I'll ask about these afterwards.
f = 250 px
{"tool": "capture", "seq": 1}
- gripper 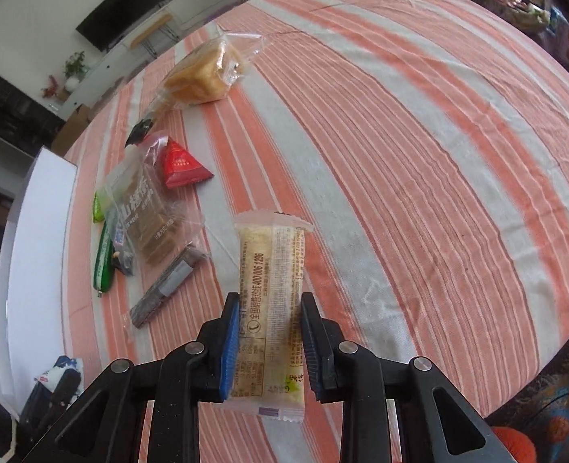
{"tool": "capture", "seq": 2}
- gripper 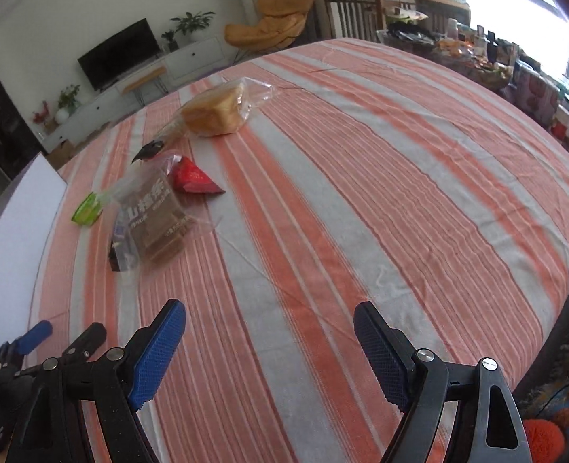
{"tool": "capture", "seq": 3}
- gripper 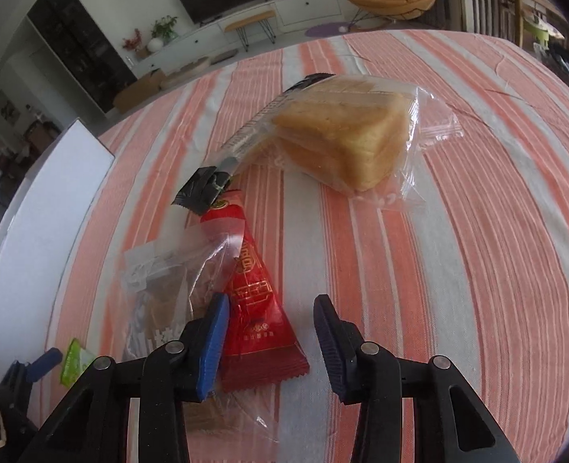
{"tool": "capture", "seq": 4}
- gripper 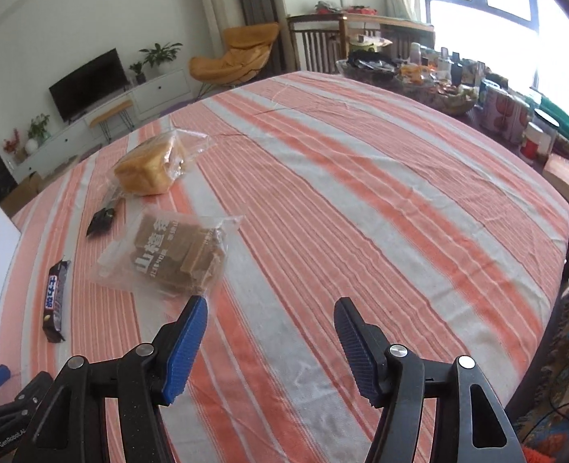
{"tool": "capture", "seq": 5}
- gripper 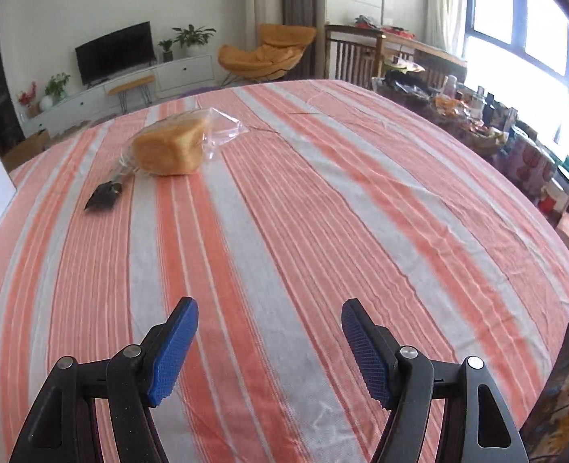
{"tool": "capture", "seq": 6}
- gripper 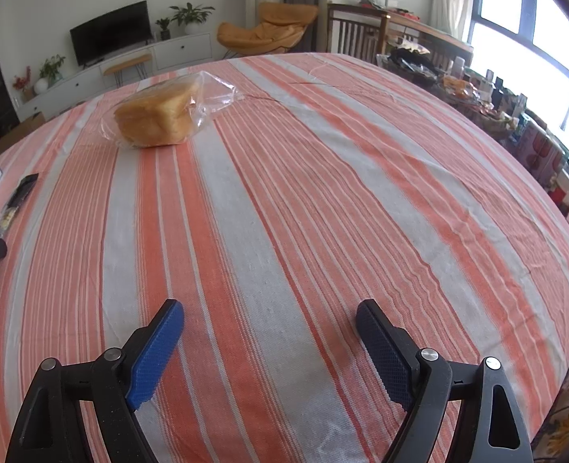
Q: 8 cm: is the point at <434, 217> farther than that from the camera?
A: Yep
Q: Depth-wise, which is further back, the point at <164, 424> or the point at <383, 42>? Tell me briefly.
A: The point at <383, 42>.
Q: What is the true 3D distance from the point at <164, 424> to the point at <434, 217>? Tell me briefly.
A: Straight line: 20.7 cm.
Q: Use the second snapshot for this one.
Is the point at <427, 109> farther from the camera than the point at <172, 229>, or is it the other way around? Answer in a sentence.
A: The point at <427, 109> is more distant.
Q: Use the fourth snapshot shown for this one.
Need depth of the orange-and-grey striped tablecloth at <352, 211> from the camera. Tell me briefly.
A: Approximately 21.0 cm.
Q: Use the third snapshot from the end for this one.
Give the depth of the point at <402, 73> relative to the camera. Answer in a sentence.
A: Its depth is about 53.8 cm.
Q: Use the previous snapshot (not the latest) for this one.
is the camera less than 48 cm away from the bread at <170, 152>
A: Yep
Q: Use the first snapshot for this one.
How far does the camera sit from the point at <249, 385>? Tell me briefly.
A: 9.2 cm or so.
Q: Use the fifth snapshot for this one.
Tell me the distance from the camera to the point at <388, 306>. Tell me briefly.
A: Around 14.9 cm.
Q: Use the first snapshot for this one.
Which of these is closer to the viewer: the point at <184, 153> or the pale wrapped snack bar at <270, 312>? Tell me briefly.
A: Should be the pale wrapped snack bar at <270, 312>.
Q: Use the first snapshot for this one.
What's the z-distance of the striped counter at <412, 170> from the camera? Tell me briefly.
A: Roughly 14.7 cm from the viewpoint.
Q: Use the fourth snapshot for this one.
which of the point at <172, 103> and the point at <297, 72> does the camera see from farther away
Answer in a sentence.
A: The point at <172, 103> is the more distant one.
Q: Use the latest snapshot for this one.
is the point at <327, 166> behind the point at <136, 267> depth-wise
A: Yep
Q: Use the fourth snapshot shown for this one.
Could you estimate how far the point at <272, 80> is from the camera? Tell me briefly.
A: Close to 55.3 cm.
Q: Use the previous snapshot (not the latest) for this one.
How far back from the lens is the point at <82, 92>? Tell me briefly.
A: 163.2 cm, roughly.
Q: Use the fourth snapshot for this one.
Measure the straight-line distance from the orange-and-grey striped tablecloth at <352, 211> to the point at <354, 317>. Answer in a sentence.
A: I get 12.9 cm.
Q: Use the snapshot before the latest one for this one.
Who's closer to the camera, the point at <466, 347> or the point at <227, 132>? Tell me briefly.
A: Looks like the point at <466, 347>.
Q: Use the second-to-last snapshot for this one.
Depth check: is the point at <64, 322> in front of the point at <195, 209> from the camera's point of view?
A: Yep
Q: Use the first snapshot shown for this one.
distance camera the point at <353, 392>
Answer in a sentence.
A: The camera is 5.4 cm from the point at <353, 392>.
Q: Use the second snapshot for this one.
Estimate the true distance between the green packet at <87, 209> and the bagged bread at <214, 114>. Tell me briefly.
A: 21.7 cm or so.
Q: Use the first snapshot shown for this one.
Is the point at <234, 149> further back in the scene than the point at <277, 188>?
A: Yep
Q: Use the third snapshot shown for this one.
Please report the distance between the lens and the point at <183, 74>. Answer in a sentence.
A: Its depth is about 195.2 cm.
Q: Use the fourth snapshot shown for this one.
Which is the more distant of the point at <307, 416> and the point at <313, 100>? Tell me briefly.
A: Looks like the point at <313, 100>.
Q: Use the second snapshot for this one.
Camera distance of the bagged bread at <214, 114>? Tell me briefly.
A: Maybe 26.6 cm.
